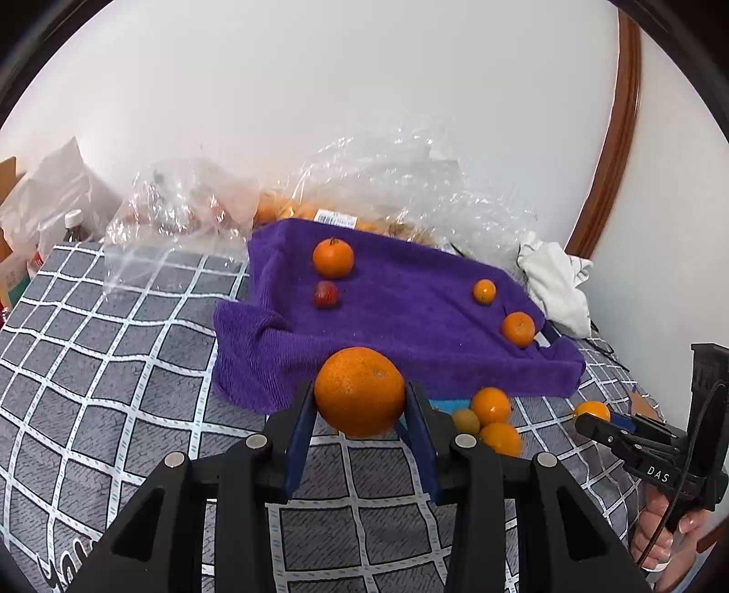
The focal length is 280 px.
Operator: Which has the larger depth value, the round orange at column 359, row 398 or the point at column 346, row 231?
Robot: point at column 346, row 231
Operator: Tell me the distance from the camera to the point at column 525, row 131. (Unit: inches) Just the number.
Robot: 16.0
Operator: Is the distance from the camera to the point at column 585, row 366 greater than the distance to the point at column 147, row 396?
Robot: yes
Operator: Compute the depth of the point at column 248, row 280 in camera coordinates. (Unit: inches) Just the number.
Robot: 9.5
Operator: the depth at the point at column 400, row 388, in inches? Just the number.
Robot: 4.3
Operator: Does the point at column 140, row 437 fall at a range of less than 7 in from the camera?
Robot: yes
